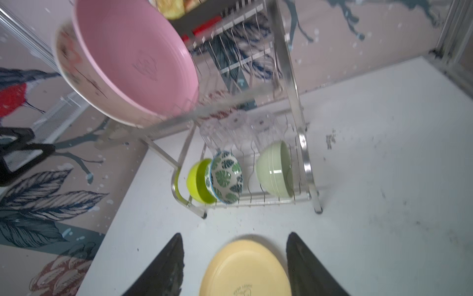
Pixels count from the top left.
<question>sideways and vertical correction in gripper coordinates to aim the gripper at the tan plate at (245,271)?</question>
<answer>The alignment correction needed for the tan plate at (245,271) in the gripper's frame is 24 millimetres right and 304 millimetres down.</answer>
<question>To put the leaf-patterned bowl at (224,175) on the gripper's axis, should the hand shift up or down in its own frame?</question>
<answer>In the gripper's frame, pointing straight at the leaf-patterned bowl at (224,175) requires the gripper to move down.</answer>
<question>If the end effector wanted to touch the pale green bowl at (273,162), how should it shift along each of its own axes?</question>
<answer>Measured from the fingertips in the gripper's frame, the pale green bowl at (273,162) lies 75 millimetres right, 83 millimetres down and 207 millimetres forward.</answer>
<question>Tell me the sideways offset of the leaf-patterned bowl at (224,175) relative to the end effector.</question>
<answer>For the leaf-patterned bowl at (224,175): 28 millimetres left.</answer>
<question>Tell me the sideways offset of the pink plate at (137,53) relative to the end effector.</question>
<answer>For the pink plate at (137,53): 158 millimetres left.</answer>
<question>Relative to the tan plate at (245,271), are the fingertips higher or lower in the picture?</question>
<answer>In the picture, the fingertips appear higher than the tan plate at (245,271).</answer>
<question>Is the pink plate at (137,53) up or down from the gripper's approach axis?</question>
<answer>To aim directly at the pink plate at (137,53), the end effector must shift, in its own frame, up.</answer>
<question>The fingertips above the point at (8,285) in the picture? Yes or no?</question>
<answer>Yes.</answer>
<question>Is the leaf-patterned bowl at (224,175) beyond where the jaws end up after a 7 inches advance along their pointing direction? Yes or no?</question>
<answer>Yes</answer>
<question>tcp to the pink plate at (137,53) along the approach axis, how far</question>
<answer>About 245 millimetres.</answer>
